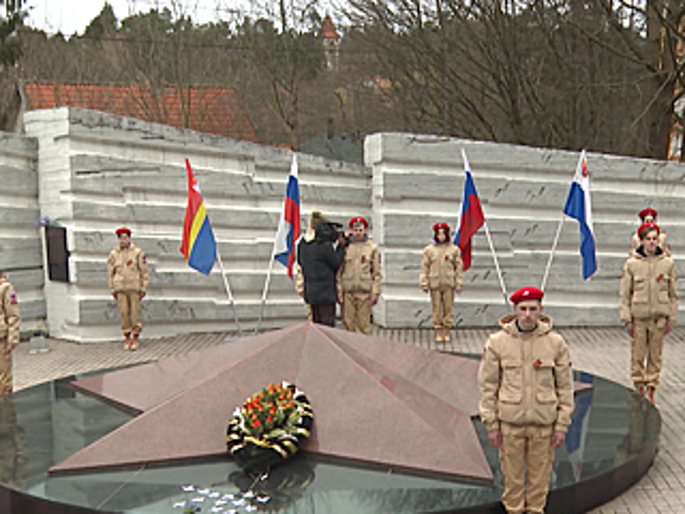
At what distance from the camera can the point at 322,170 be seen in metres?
14.6

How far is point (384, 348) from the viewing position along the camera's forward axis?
8248 millimetres

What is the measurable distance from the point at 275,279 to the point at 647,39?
8.23 meters

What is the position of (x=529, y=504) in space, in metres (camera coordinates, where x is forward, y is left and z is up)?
(5.87, -1.13, -1.49)

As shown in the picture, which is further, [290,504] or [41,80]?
[41,80]

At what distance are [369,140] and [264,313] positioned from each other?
298cm

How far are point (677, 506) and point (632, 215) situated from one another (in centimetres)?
806

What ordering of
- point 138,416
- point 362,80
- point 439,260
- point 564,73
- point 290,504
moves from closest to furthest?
point 290,504, point 138,416, point 439,260, point 564,73, point 362,80

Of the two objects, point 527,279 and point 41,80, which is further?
point 41,80

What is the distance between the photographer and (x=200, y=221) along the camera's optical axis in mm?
12124

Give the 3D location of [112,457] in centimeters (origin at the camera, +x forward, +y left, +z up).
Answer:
(697, 161, -141)

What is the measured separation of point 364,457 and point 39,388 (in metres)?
4.17

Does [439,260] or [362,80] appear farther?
[362,80]

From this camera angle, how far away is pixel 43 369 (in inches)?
477

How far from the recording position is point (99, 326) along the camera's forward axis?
1389 cm

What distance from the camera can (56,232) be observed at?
1402cm

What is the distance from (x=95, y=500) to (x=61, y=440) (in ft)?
5.04

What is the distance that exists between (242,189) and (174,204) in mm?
1007

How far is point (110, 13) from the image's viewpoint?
37.9 m

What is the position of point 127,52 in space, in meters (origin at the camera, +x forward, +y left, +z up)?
(24.39, 5.18, 4.92)

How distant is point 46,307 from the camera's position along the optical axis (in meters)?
14.5

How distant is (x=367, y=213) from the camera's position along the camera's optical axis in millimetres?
14941

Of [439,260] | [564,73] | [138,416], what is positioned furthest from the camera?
[564,73]
